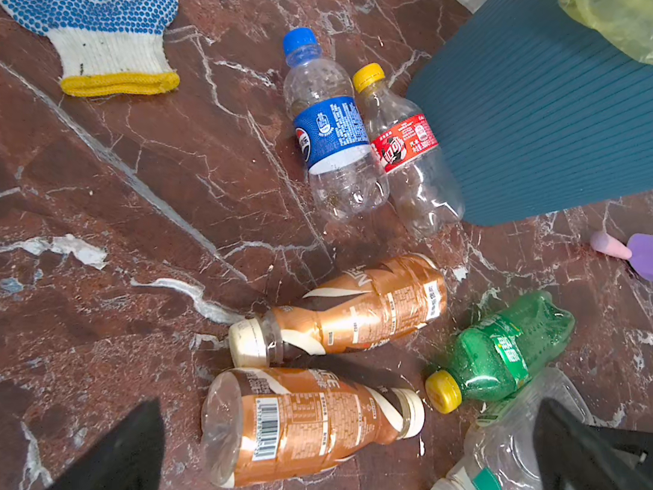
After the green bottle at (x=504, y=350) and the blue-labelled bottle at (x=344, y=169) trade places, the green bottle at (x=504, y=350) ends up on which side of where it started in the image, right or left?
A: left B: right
A
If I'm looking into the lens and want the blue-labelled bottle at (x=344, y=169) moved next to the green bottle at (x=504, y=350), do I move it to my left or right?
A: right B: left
B
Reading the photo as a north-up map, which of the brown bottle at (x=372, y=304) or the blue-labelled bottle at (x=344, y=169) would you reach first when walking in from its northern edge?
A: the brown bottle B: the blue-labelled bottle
B
